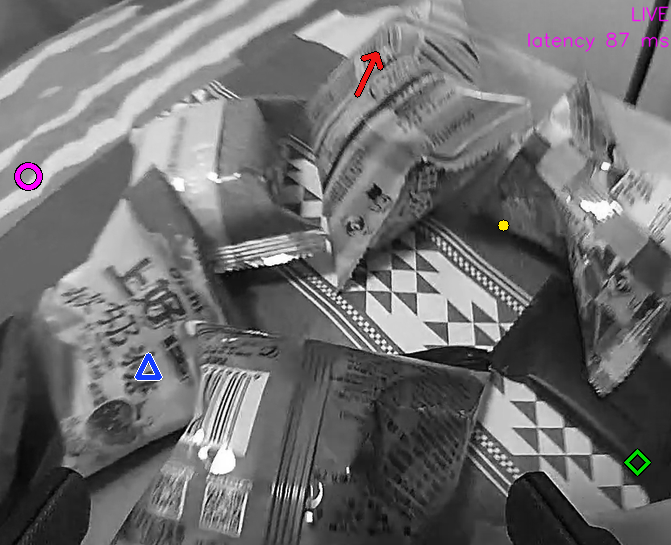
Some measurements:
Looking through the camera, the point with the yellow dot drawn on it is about 23.1 centimetres away.
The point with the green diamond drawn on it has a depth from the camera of 15.9 centimetres.
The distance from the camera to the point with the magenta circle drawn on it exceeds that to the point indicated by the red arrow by 47.8 centimetres.
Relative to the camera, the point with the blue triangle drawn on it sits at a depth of 17.4 centimetres.
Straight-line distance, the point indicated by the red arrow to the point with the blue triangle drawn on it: 16.9 centimetres.
